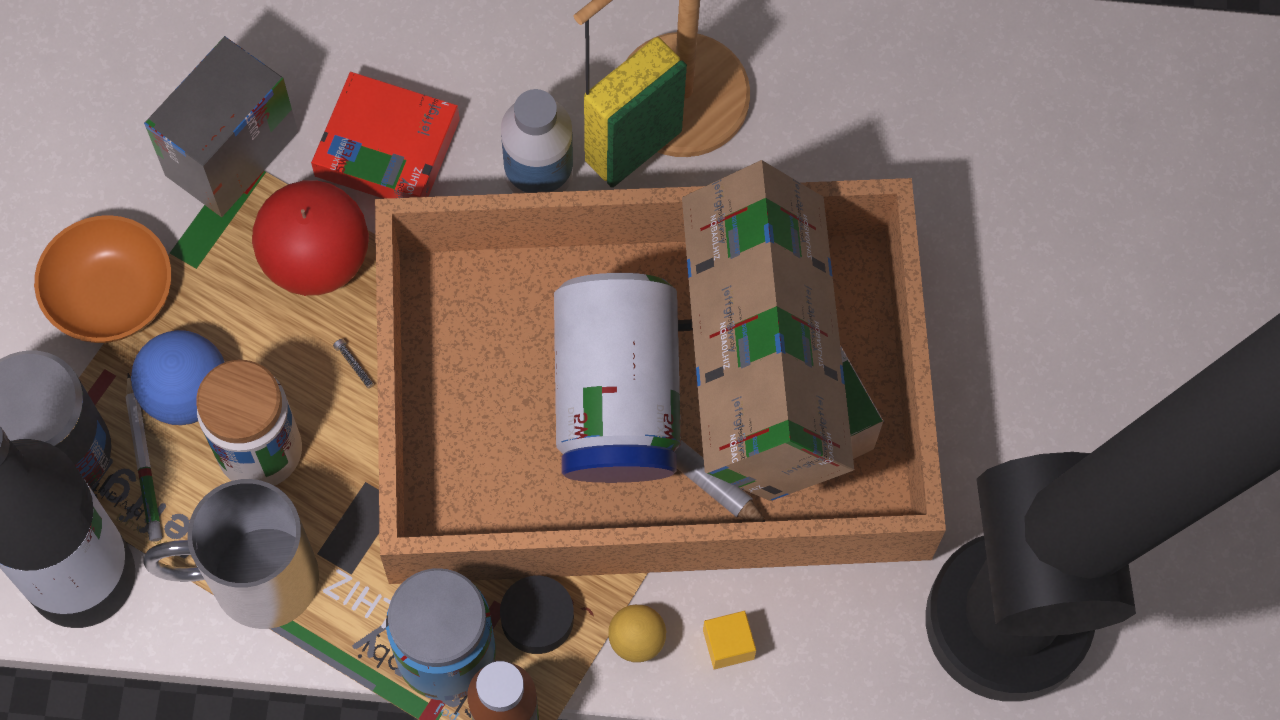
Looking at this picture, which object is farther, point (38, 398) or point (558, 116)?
point (558, 116)

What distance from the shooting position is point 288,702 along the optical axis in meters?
2.551

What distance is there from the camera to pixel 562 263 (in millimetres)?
1777

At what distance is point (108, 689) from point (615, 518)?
1028 millimetres

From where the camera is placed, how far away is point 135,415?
172.5cm

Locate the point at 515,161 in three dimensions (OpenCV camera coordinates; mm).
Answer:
(-89, -142, 1743)

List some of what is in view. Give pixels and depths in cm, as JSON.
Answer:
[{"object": "bowl", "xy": [102, 279], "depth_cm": 176.6}, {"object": "sponge", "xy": [634, 111], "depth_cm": 167.9}]

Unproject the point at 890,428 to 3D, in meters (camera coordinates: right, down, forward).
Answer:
(0.179, 0.049, 1.737)

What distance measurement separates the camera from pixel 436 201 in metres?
1.714

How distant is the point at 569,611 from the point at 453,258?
284mm

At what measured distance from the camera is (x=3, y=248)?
178.0cm

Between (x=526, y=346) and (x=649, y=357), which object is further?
(x=526, y=346)

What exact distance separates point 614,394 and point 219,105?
1.178ft

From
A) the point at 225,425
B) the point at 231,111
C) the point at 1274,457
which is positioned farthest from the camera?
the point at 231,111

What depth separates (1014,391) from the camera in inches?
69.04

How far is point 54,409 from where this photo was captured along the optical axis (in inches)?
63.74

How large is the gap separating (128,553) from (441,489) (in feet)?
0.722

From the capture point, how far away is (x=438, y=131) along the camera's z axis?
1.789 meters
